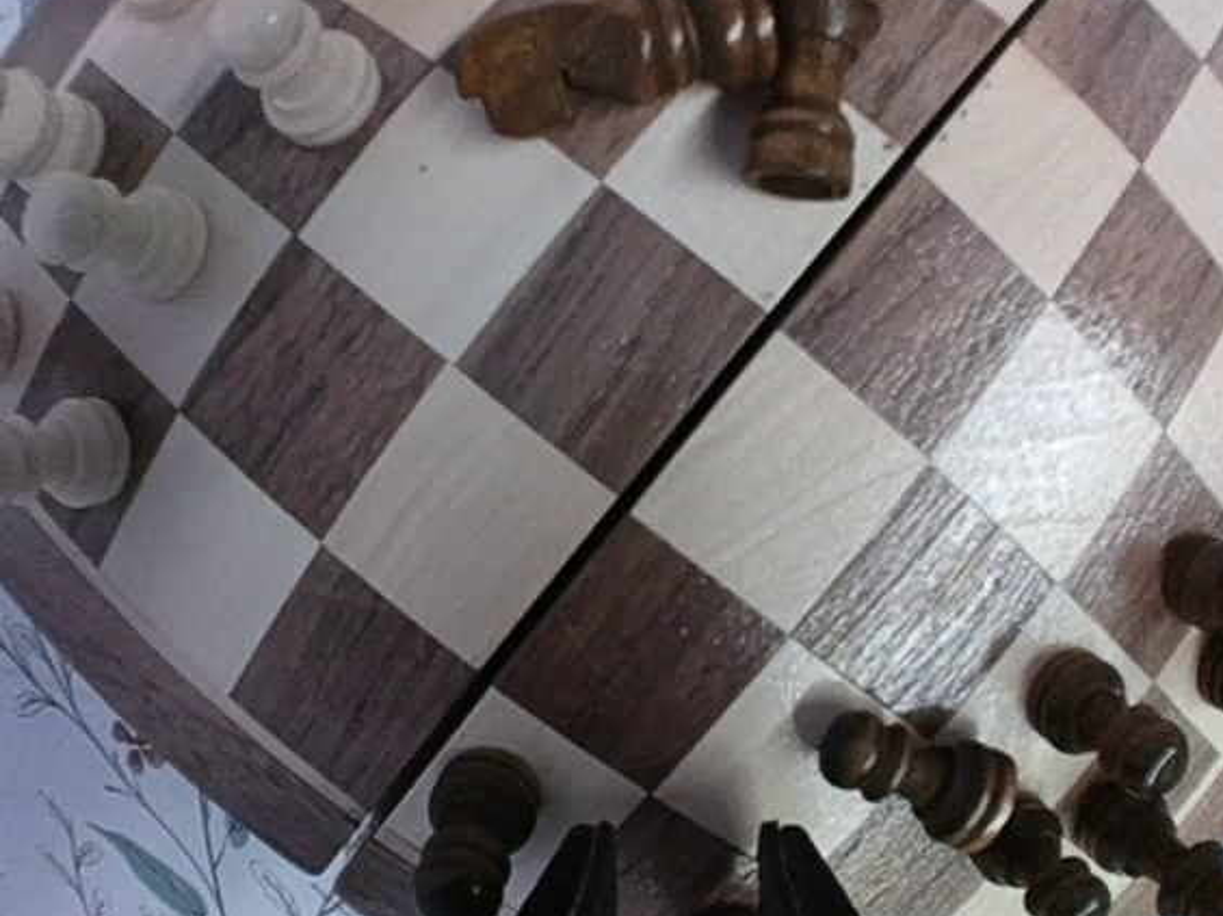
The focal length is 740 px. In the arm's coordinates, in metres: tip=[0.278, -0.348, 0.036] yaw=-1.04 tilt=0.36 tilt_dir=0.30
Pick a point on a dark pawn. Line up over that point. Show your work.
Dark pawn: at (1128, 836)
Where the gripper would land: (685, 828)
Error right in the image ≈ 0.072 m
Error up in the image ≈ -0.008 m
Image right, in the arm's axes = (cos(yaw), sin(yaw)) = (cos(-1.04), sin(-1.04)) = (0.506, -0.862)
Image up, in the arm's axes = (-sin(yaw), cos(yaw)) = (0.862, 0.506)
Move = error right * image right + error up * image up = 0.072 * (0.506, -0.862) + (-0.008) * (0.862, 0.506) = (0.030, -0.066) m
New position = tip + move = (0.278, -0.348) + (0.030, -0.066) = (0.308, -0.414) m
Length of the move = sqrt(0.030^2 + (-0.066)^2) = 0.072 m
Lined up before moving (within 0.02 m)? 0.072 >= 0.02, so no
